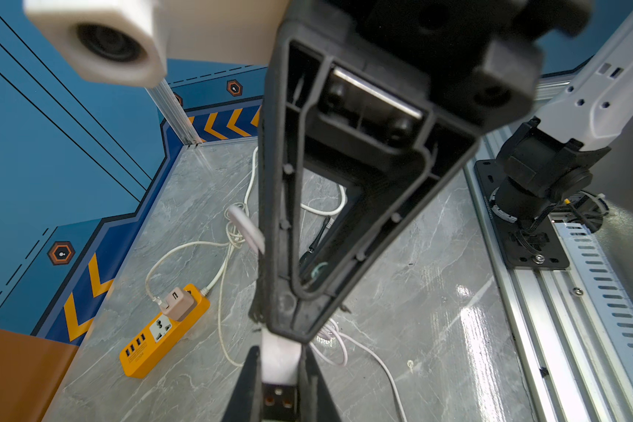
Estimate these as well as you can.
- Looking at this photo directly, which side of the picture is the orange power strip at (161, 333) on, left or right?
- Left
- To centre the beige adapter at (180, 303) in the next shot, should the wrist yaw left or right?
- Left
- Starting from the centre of the picture, which direction leads away from the beige adapter at (180, 303), right or left?
- Right
